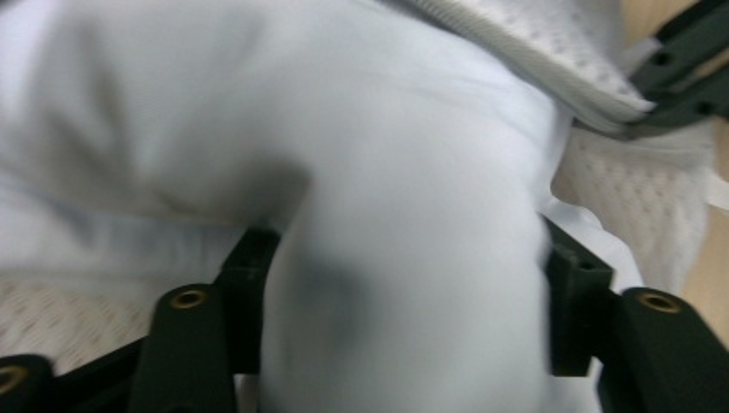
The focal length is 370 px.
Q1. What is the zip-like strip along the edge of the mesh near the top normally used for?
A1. Opening and closing a bag

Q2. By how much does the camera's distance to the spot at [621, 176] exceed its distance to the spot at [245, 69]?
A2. Close to 7.4 cm.

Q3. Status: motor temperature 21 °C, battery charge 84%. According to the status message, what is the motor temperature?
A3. The motor temperature is 21 °C.

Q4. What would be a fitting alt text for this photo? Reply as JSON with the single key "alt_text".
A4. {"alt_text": "Close-up from a gripper camera of smooth white fabric bunched between black jaws, with white mesh material around it and a light wood-coloured surface at the right edge."}

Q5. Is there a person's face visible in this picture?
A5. No, no face is visible.

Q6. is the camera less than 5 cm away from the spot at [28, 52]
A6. No

